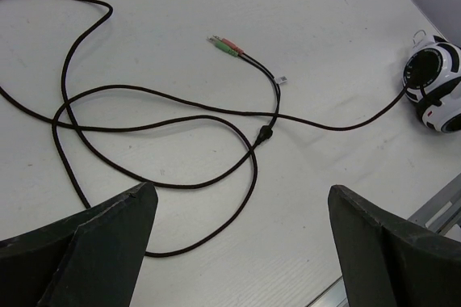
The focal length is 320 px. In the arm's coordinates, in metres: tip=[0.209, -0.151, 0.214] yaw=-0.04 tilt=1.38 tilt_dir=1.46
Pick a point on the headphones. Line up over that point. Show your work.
Headphones: pixel (450, 98)
Where the gripper would land: (180, 260)
Offset right in the picture ≈ 0.351 m
Offset up in the picture ≈ 0.234 m
Picture right, in the arm's axes = (cos(yaw), sin(yaw)) = (cos(-0.04), sin(-0.04)) = (0.999, -0.040)
Picture up, in the arm's axes = (-sin(yaw), cos(yaw)) = (0.040, 0.999)
Move = offset right × picture right + offset up × picture up = 0.351 × (0.999, -0.040) + 0.234 × (0.040, 0.999) = (0.360, 0.220) m
Goal = tip + move = (0.209, -0.151) + (0.360, 0.220) = (0.569, 0.069) m
Length of the move = √(0.360² + 0.220²) = 0.422 m
Lined up to begin with (within 0.02 m)? 0.422 ≥ 0.02, so no
